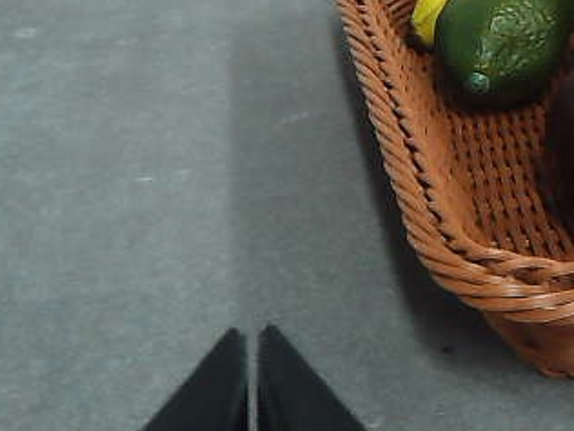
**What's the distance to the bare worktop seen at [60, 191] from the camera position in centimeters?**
37.1

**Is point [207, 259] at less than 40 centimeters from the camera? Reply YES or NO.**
YES

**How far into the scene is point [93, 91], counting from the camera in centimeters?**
44.5

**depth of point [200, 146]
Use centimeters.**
39.0

